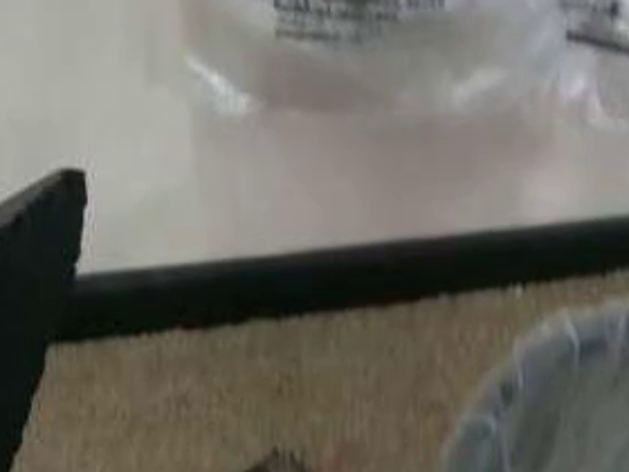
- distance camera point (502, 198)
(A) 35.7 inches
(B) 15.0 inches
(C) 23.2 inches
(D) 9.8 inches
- (C) 23.2 inches
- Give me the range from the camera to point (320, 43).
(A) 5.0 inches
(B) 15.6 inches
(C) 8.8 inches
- (B) 15.6 inches
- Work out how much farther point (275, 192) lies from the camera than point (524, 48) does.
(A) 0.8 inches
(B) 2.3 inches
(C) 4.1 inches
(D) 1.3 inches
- (C) 4.1 inches
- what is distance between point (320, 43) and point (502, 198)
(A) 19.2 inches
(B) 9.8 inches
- (B) 9.8 inches
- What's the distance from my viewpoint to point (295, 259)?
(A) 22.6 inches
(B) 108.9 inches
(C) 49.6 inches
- (A) 22.6 inches
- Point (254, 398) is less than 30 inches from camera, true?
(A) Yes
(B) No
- (A) Yes
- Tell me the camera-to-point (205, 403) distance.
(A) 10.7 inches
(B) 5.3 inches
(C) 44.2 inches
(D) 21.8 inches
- (D) 21.8 inches
